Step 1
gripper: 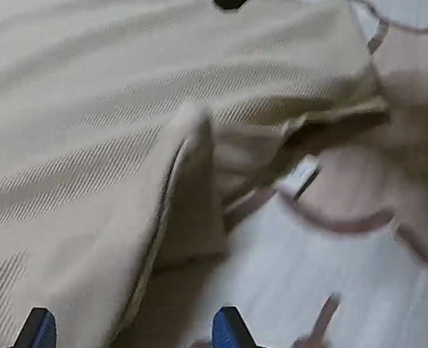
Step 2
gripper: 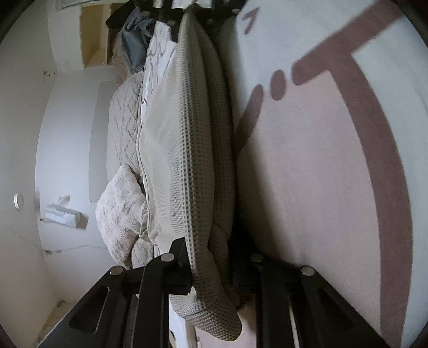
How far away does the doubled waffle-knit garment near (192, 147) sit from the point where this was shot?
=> roughly 8.5 centimetres
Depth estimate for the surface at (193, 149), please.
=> roughly 8.5 centimetres
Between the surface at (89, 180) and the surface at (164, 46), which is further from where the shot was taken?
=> the surface at (89, 180)
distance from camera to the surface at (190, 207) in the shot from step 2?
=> roughly 8.1 centimetres
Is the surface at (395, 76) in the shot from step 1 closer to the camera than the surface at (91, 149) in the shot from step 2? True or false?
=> true
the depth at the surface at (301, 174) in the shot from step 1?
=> roughly 25.0 centimetres
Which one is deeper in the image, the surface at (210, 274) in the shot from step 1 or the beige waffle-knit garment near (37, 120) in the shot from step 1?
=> the beige waffle-knit garment near (37, 120) in the shot from step 1
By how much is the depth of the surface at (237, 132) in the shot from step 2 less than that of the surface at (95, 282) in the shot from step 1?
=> 5.2 centimetres
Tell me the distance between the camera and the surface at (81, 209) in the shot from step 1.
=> roughly 22.9 centimetres
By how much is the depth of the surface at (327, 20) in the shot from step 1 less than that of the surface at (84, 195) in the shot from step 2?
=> 65.0 centimetres
